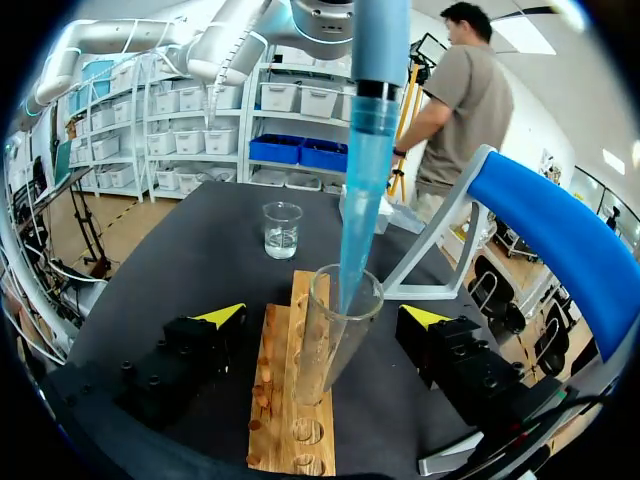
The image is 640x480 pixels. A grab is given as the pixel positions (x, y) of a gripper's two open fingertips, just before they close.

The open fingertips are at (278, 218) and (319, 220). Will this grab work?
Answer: No

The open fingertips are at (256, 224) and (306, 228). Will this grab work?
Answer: Yes

